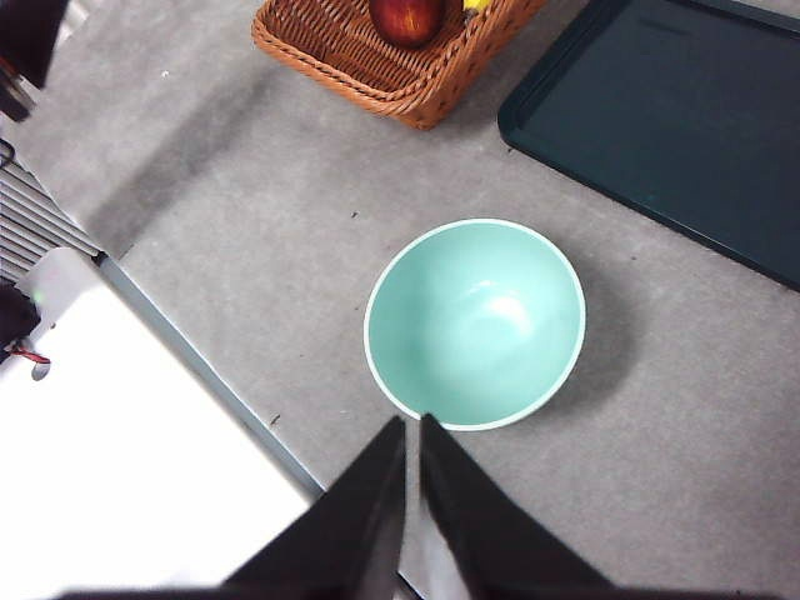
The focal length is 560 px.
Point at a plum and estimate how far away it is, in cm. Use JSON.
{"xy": [408, 19], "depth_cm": 42.0}
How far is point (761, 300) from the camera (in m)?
0.308
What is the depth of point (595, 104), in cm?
38.8
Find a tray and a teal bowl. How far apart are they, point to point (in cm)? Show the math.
Tray: pixel (675, 111), depth ~ 36.6 cm
Teal bowl: pixel (475, 324), depth ~ 35.3 cm
Offset across the image ~ 18.9 cm
Depth offset = 36.6 - 35.3 = 1.3 cm
Distance = sqrt(offset across the image**2 + depth offset**2) = sqrt(18.9**2 + 1.3**2) = 18.9 cm
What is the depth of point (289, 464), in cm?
36.4
